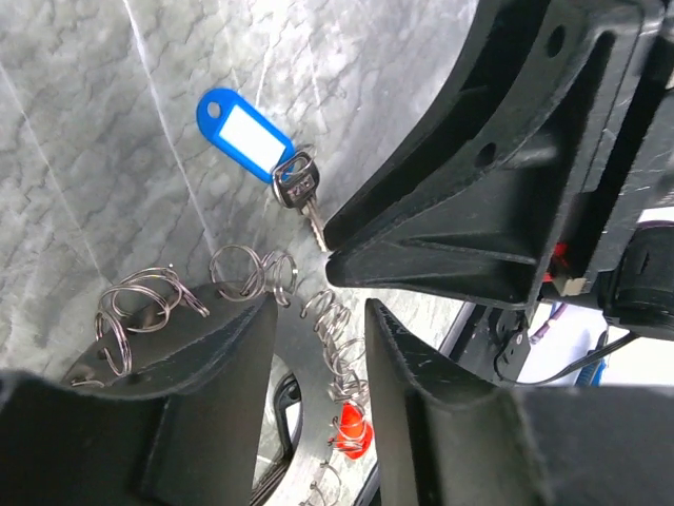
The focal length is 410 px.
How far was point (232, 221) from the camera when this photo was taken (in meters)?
0.169

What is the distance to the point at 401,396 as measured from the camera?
66 mm

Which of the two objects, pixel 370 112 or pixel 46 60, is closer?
pixel 46 60

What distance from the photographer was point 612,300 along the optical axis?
339mm

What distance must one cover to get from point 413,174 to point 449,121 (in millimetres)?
24

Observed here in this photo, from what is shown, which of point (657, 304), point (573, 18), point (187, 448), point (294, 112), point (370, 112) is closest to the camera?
point (187, 448)

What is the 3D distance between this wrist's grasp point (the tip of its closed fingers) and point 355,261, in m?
0.022

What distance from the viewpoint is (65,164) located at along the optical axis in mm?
125

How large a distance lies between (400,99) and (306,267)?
112 millimetres

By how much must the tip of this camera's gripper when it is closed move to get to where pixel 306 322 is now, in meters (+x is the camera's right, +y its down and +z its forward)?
(-0.008, 0.016, 0.058)

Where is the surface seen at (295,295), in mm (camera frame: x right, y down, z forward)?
(-19, 19, 199)

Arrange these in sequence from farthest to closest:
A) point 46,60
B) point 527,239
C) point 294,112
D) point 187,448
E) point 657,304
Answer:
point 657,304 → point 294,112 → point 527,239 → point 46,60 → point 187,448

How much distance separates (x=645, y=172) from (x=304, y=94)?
5.23 inches

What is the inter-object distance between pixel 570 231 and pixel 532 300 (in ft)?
0.094

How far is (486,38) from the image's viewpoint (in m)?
0.137

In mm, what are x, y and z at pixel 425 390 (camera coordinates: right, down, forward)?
(15, 22, 68)

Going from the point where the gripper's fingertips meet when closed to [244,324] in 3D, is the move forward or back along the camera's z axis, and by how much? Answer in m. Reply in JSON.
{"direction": "back", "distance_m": 0.039}

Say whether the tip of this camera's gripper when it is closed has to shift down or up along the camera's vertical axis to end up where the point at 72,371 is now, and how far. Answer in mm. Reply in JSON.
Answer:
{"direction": "down", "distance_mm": 21}

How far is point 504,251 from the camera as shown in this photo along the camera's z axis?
144 millimetres

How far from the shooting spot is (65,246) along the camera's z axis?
128 millimetres

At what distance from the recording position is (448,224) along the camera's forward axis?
145mm

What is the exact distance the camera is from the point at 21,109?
116 mm

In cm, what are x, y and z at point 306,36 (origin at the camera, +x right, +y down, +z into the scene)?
(-1.3, -9.7, 18.2)

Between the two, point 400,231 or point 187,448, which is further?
point 400,231

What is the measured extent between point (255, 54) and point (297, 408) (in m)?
0.165

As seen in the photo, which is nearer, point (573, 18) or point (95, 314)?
point (573, 18)
